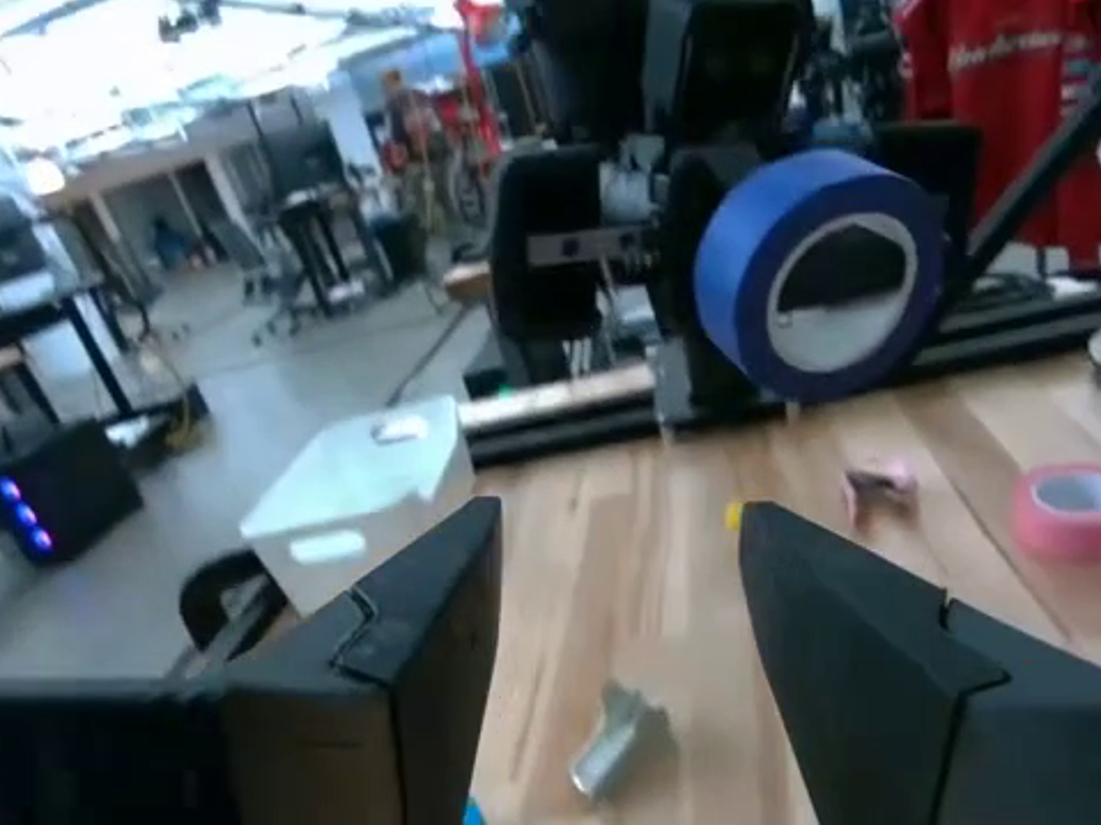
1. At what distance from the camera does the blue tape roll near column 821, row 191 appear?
It's about 17.5 centimeters away.
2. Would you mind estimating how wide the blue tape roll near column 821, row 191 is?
Around 6.6 centimeters, I'd say.
